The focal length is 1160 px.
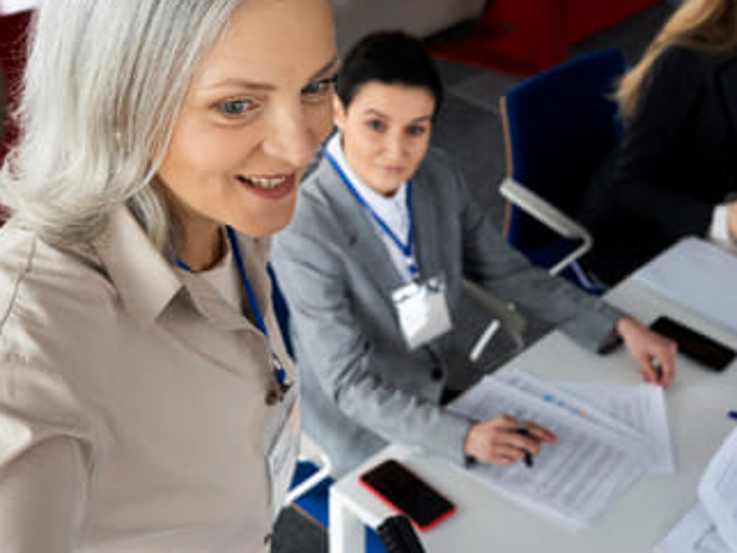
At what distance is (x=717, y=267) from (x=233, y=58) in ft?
5.62

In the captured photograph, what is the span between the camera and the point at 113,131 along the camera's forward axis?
3.69ft

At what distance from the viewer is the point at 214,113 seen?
1118 mm

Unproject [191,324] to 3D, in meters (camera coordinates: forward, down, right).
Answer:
(1.23, 0.05, -0.18)

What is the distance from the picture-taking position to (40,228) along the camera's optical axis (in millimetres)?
1153

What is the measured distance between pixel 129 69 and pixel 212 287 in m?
0.29

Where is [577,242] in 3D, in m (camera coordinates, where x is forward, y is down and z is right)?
(3.02, -0.09, 0.55)

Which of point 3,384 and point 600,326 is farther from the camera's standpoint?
point 600,326

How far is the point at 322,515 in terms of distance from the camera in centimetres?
230

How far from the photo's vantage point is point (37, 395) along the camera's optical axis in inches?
40.2

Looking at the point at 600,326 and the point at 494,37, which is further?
the point at 494,37

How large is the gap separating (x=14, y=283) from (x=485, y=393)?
122 centimetres

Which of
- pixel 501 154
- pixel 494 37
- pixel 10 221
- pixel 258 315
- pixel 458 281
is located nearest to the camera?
pixel 10 221

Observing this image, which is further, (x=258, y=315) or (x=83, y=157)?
(x=258, y=315)

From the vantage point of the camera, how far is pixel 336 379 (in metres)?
2.19

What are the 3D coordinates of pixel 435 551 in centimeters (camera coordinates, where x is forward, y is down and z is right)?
(185, 44, 11)

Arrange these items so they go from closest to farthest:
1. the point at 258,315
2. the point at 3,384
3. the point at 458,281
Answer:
the point at 3,384 < the point at 258,315 < the point at 458,281

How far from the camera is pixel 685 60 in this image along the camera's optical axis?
2.85 m

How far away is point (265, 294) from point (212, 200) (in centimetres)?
36

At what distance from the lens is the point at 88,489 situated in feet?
3.55

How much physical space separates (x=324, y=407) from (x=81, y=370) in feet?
4.02

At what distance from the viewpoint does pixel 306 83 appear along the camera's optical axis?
115 centimetres

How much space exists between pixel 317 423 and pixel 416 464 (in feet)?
1.08
